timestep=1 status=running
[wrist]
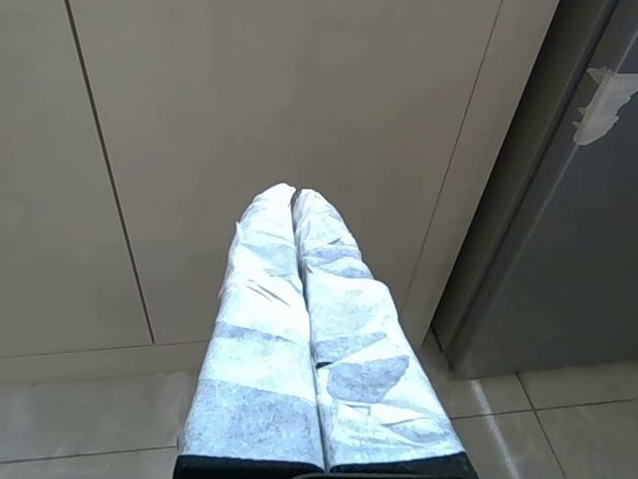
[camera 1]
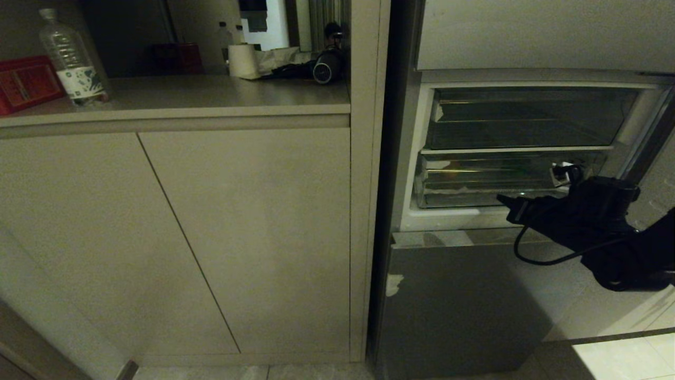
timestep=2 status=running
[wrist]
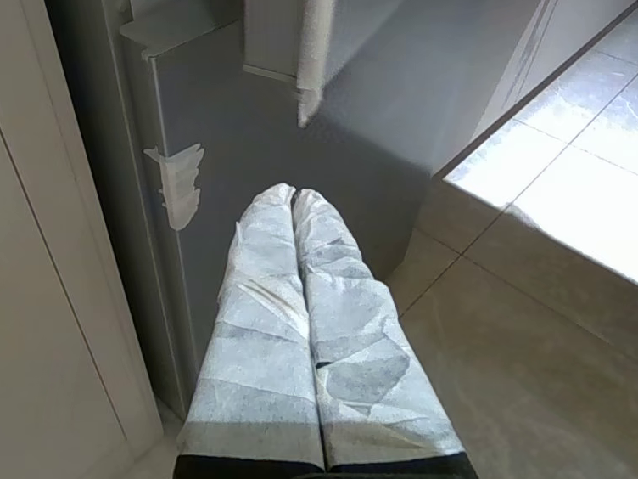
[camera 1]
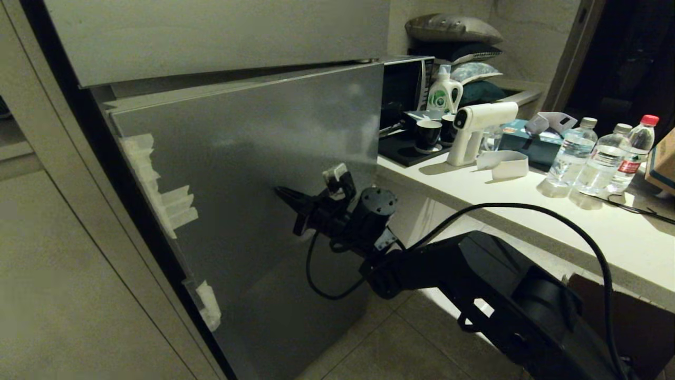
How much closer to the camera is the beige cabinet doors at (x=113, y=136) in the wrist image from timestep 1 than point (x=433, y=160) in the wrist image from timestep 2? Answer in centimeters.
42.6 centimeters
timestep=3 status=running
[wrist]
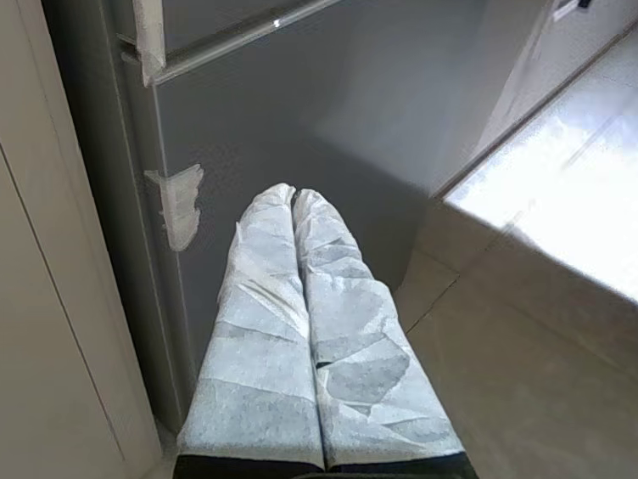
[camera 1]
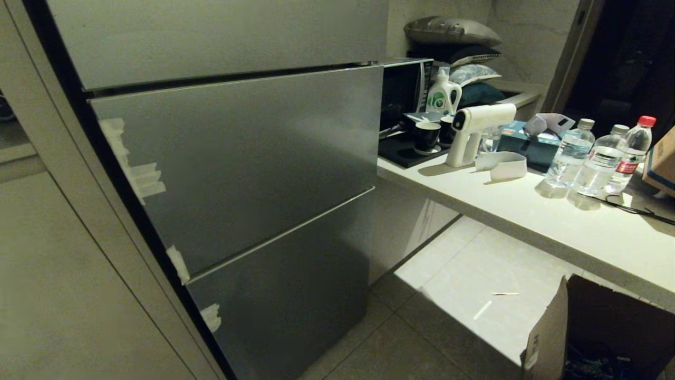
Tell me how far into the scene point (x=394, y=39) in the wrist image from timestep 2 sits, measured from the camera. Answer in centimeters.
67.4 centimeters
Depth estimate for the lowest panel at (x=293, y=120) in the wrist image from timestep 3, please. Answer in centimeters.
56.4 centimeters
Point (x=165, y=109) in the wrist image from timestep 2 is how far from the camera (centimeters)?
42.1 centimeters
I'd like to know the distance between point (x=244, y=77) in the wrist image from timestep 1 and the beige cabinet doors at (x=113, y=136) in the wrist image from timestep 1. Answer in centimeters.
17.3 centimeters
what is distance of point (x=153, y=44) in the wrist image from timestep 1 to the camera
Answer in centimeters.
55.7 centimeters
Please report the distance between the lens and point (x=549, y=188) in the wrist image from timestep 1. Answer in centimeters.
75.2 centimeters
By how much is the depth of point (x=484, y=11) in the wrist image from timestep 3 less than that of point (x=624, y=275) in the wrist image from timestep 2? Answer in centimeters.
52.9 centimeters
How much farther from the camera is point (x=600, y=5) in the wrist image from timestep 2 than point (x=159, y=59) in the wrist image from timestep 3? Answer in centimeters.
134.7 centimeters
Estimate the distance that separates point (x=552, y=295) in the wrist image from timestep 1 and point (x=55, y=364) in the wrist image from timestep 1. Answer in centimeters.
87.4 centimeters
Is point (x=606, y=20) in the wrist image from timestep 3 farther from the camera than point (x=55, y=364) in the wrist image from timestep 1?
yes
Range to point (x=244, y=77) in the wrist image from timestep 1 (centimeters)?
60.6 centimeters
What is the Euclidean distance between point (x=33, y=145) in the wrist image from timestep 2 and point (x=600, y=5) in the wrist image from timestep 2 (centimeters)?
178.5 centimeters
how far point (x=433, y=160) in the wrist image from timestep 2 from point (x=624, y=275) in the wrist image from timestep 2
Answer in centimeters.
59.6 centimeters
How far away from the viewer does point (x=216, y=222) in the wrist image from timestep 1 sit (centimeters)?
77.5 centimeters
